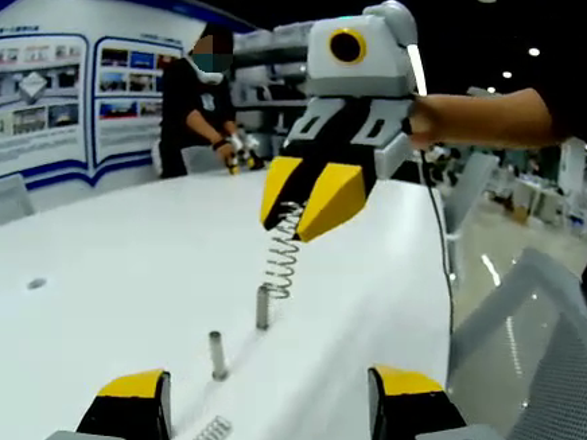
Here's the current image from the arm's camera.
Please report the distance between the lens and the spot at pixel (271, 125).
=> 3.35 meters
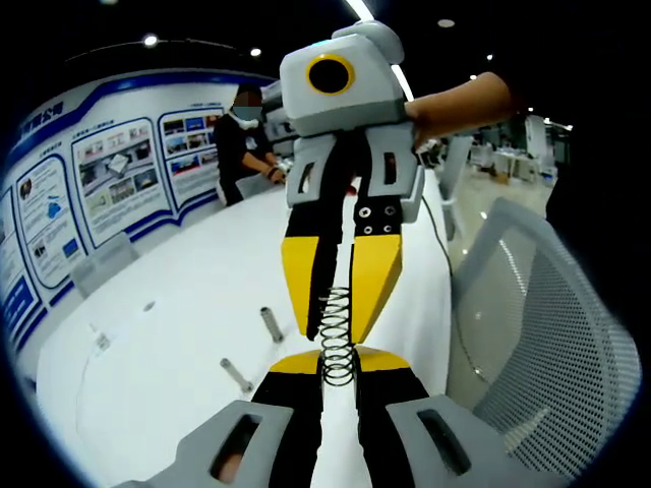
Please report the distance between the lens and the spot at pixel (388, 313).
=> 0.29 meters
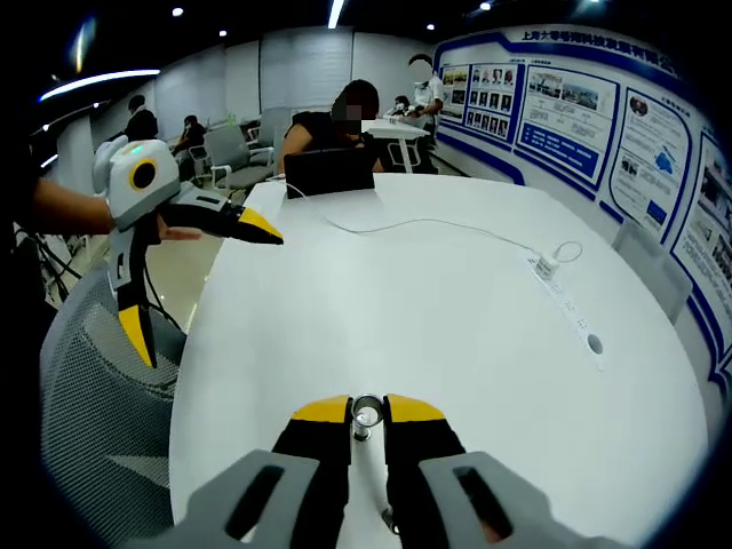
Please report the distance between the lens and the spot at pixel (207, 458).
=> 0.15 meters
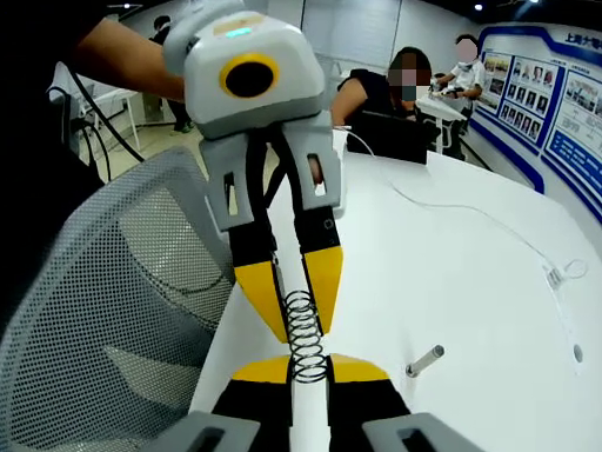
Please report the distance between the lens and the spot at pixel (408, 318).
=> 0.26 meters
